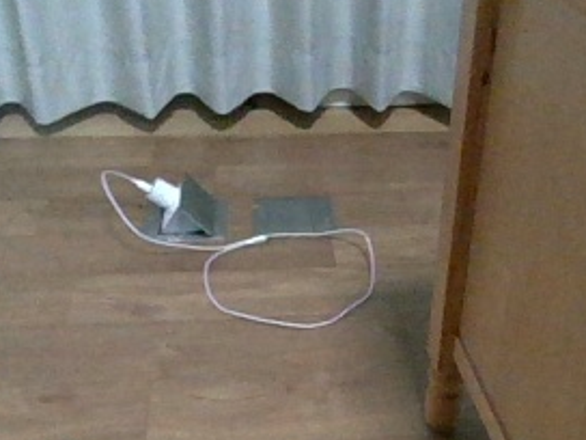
Camera-to-spot at [375, 326] range in centimetres?
108.0 cm.
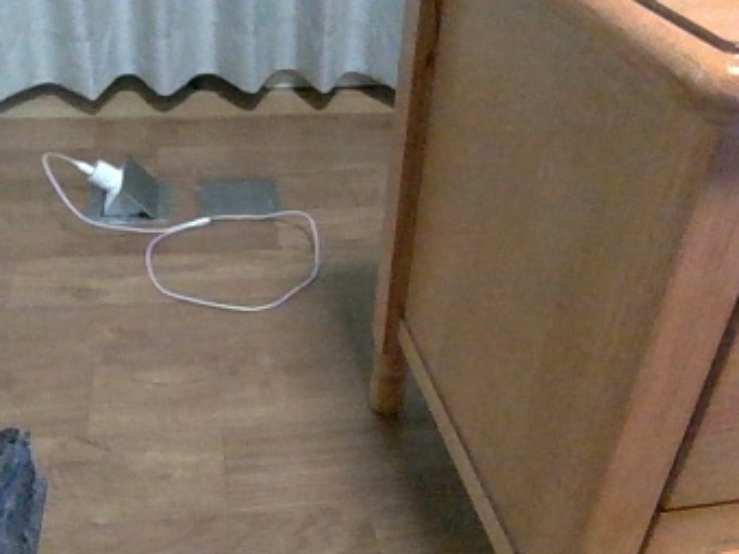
Camera-to-spot at [348, 381] range in centimetres?
97.2 cm.
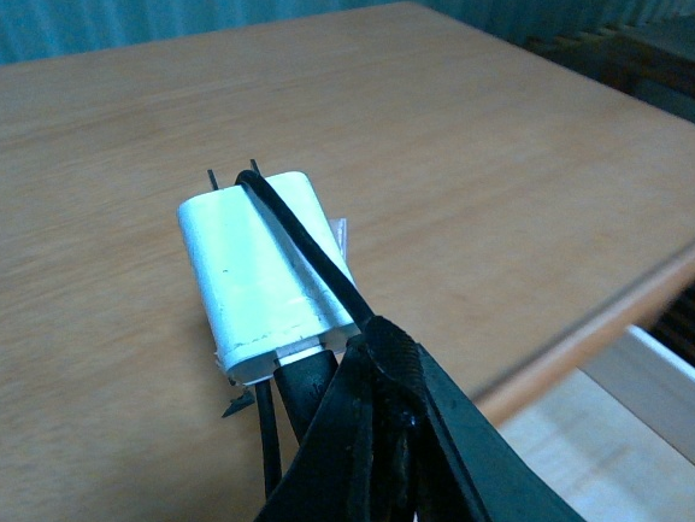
Camera-to-spot at [387, 511] range in centimetres?
7.7 cm.
